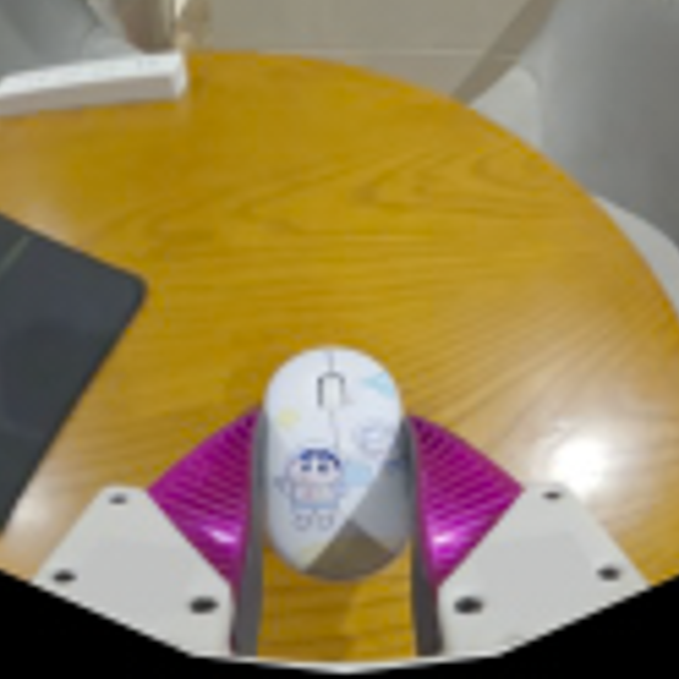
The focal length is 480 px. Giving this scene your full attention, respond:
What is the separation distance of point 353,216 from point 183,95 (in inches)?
9.13

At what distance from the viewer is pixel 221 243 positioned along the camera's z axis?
30.5 centimetres

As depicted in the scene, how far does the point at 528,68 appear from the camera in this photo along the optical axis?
27.98 inches

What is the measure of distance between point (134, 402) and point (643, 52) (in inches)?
36.99

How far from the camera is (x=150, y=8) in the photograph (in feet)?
4.34

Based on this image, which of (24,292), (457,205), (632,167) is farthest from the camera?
(632,167)

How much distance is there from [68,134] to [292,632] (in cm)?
43.7

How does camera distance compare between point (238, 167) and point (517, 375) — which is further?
point (238, 167)

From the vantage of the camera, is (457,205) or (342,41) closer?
(457,205)

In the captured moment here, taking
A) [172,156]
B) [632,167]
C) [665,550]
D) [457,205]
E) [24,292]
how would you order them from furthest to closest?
[632,167] → [172,156] → [457,205] → [24,292] → [665,550]

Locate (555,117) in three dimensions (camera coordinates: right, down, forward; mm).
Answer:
(401, -389, 745)

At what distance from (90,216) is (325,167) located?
7.31 inches

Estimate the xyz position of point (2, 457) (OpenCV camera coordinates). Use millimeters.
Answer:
(-188, 79, 216)

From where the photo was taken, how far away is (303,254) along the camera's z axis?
303 mm

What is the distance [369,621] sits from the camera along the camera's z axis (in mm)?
193

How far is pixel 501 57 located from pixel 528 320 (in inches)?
33.88

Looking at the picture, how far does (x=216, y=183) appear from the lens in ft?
1.10

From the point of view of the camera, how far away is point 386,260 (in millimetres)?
303

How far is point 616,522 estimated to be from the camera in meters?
0.21

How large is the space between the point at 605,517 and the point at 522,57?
0.80 m

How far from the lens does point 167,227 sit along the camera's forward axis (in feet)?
1.02

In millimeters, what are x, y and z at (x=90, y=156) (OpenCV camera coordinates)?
(-218, -148, 352)

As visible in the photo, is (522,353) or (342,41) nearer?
(522,353)
